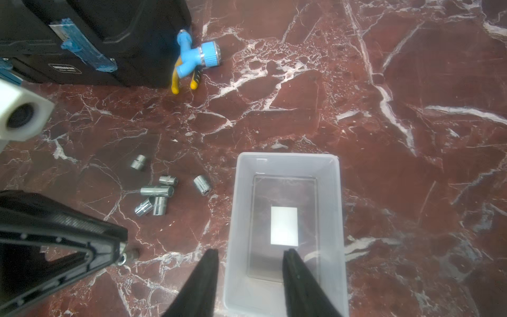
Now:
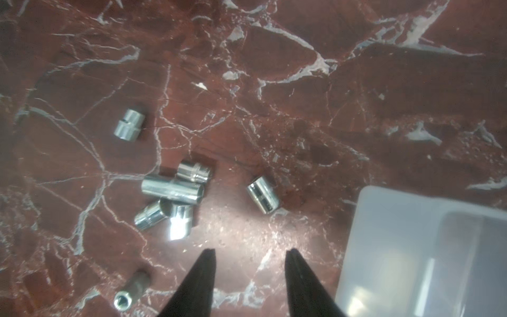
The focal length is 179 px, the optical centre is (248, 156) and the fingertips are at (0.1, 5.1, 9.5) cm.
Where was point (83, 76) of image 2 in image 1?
[119, 145]
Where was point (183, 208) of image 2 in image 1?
[160, 198]
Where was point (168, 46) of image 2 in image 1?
[161, 126]
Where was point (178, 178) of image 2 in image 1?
[159, 184]
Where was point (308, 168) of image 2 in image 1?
[227, 170]
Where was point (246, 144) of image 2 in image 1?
[196, 164]
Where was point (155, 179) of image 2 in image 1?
[148, 187]
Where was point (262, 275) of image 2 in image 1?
[205, 237]
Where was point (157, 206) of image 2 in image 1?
[148, 200]
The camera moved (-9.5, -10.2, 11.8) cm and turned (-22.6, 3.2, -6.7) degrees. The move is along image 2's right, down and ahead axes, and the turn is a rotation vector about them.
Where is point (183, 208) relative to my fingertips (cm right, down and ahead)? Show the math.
Same point in image 1: (160, 198)
Lens distortion: small
Without the rotation = (160, 198) rotated by (22.6, -3.2, 6.7) degrees = (147, 115)
Disparity in y = 115 - 208 = -93 px
Pixels from centre = 115 - 156 = -41 px
Depth = (focal length × move down - pixels from centre × move ahead) / disparity = (179 × (-10.2) - (-41) × 11.8) / (-93) = (-1825.8 - (-483.8)) / (-93) = -1342 / (-93) = 14.4 cm
Right of the camera ≈ -5.3 cm
Down from the camera ≈ 4.0 cm
Offset = (right, down, depth) - fingertips = (-5.3, 4.0, 14.4) - (0.1, 5.1, 9.5) = (-5.4, -1.1, 4.9) cm
Between the fingers? no
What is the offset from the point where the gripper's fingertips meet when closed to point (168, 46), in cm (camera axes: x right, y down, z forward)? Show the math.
Same point in image 1: (161, 126)
Lens distortion: small
Without the rotation = (161, 126) rotated by (22.6, -3.2, 6.7) degrees = (141, 27)
Disparity in x = 141 - 168 = -27 px
Pixels from centre = 141 - 248 = -107 px
Depth = (focal length × move right - pixels from centre × move ahead) / disparity = (179 × (-9.5) - (-107) × 11.8) / (-27) = (-1700.5 - (-1262.6)) / (-27) = -437.9 / (-27) = 16.2 cm
Right of the camera ≈ -7.3 cm
Down from the camera ≈ -9.2 cm
Offset = (right, down, depth) - fingertips = (-7.3, -9.2, 16.2) - (0.1, 5.1, 9.5) = (-7.4, -14.3, 6.7) cm
Between the fingers? no
